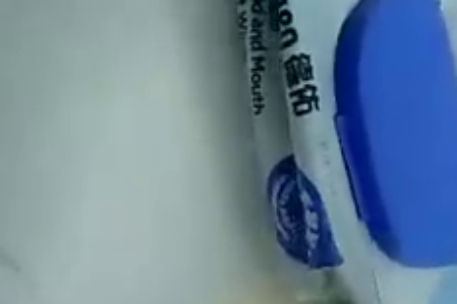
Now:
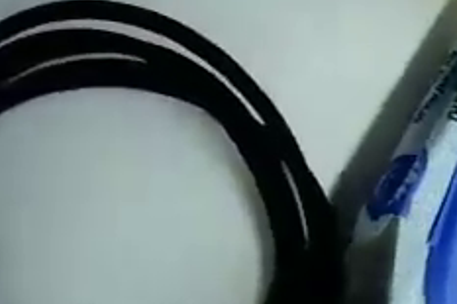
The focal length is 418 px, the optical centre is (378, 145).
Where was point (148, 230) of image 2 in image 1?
out of view
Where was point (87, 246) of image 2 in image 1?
out of view
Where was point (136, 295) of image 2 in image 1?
out of view
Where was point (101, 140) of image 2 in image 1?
out of view
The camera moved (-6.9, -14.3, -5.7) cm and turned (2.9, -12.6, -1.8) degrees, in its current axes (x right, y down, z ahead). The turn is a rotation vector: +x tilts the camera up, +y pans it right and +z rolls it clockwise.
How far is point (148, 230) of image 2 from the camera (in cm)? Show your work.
In image 1: out of view, so can't triangulate
Depth by eye ≈ 10.2 cm
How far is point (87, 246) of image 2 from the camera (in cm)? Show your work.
In image 1: out of view, so can't triangulate
Depth by eye ≈ 9.1 cm
